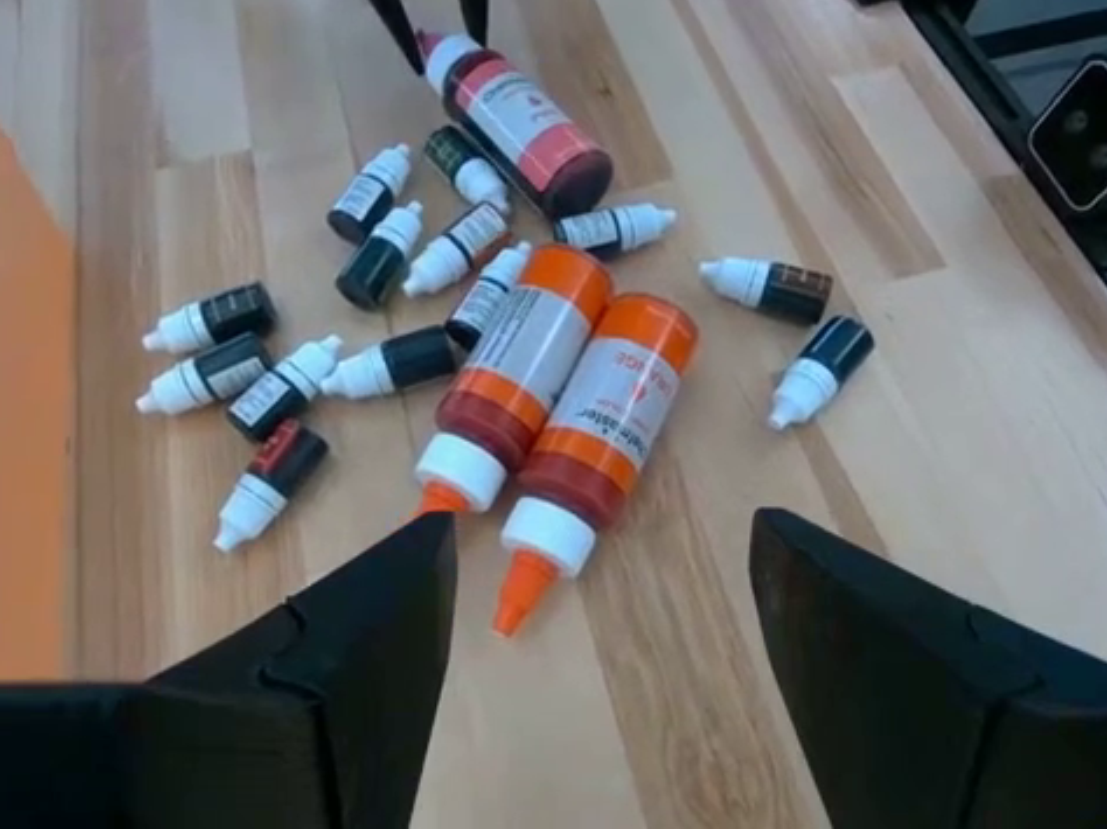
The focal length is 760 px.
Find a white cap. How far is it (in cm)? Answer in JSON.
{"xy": [458, 465], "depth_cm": 23.8}
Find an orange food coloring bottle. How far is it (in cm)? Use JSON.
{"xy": [578, 477], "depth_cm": 23.1}
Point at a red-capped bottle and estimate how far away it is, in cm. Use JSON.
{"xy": [547, 155], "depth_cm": 29.5}
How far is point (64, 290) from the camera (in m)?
0.31
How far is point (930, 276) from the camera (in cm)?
29.9
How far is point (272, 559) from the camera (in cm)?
25.7
